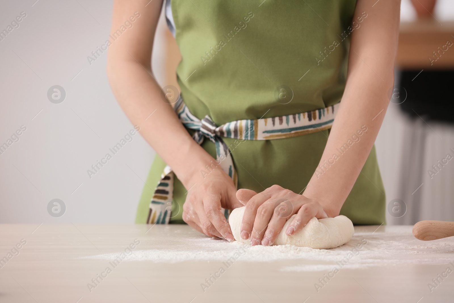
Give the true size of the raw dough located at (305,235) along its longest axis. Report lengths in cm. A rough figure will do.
20

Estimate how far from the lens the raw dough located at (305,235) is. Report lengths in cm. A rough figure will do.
80

